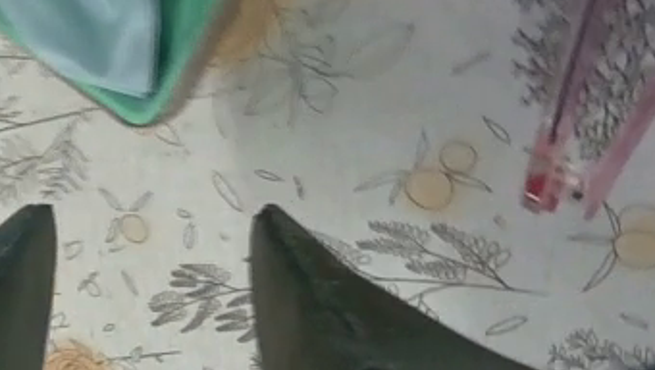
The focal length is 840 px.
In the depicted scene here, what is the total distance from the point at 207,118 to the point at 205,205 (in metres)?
0.03

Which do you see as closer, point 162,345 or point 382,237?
point 382,237

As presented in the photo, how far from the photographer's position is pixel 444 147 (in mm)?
214

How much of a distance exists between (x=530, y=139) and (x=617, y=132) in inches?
0.71

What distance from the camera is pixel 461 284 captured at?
0.22 m

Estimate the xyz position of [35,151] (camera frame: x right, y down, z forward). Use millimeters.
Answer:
(-93, -10, 253)

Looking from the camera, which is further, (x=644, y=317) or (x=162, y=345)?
(x=162, y=345)

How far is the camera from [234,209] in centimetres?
23.7

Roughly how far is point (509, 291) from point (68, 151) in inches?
5.18

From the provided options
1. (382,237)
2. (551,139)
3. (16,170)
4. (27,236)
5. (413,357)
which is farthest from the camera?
(16,170)

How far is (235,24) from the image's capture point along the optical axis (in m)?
0.22

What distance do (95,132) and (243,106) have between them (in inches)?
1.97

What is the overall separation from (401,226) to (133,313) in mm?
92

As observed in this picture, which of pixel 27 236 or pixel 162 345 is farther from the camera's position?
pixel 162 345

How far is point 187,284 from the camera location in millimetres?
249

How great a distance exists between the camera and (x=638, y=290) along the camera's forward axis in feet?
0.69

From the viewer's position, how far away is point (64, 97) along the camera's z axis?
245 millimetres

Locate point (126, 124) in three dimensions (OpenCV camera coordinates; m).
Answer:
(-0.060, -0.018, 0.240)

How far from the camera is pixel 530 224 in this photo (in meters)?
0.21

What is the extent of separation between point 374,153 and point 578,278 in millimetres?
55

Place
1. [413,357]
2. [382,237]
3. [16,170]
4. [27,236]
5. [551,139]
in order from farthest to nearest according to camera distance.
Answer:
[16,170] > [382,237] > [551,139] > [27,236] > [413,357]

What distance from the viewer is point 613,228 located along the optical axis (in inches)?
8.18

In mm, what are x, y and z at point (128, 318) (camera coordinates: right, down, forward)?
(-63, 42, 260)
